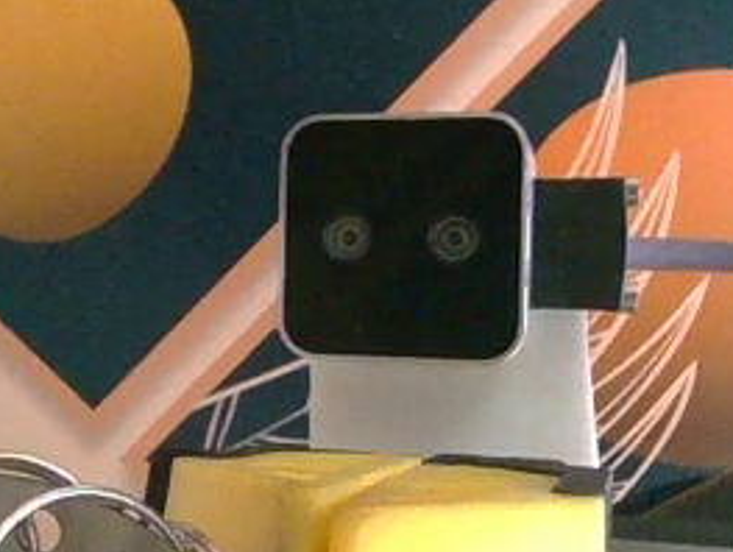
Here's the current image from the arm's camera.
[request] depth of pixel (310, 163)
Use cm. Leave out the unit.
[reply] 19.1
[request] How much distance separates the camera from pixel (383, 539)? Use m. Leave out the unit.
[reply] 0.097
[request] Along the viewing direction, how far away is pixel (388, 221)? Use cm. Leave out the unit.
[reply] 18.9
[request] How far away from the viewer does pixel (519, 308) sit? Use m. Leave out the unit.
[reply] 0.184
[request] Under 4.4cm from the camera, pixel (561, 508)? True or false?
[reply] false
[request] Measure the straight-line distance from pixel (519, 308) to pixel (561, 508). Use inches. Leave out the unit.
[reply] 3.0
